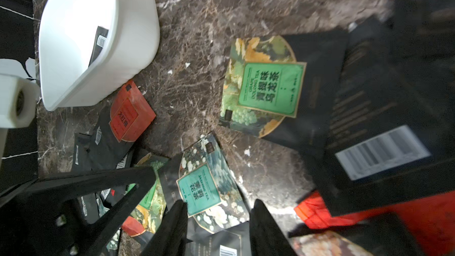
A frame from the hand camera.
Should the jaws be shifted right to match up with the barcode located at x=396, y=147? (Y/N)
Y
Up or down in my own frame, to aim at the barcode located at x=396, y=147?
Up
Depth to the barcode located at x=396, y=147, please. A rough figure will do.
Roughly 0.09 metres
